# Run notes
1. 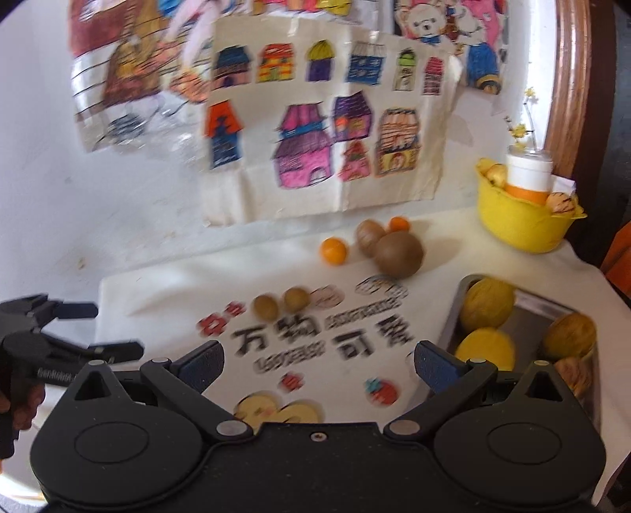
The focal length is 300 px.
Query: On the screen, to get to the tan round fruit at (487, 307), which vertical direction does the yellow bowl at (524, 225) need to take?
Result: down
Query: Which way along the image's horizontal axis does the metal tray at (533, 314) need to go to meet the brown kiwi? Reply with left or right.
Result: left
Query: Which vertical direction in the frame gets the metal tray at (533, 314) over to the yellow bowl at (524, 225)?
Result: up
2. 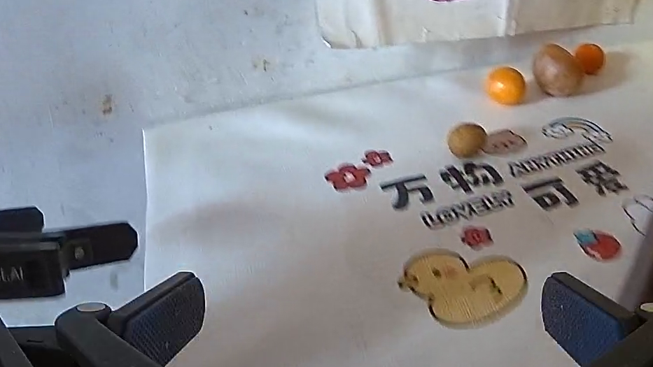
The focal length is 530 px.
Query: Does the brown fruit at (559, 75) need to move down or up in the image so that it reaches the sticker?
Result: down
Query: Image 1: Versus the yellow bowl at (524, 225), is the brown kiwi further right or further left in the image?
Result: left
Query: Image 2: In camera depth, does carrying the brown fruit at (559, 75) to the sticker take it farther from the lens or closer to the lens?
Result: closer
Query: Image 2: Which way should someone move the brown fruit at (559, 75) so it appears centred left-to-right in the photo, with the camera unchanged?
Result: left
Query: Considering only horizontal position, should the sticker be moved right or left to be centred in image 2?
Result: left
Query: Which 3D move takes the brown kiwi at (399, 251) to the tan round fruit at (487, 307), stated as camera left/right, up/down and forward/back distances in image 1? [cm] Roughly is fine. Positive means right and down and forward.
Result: (8, 6, -7)
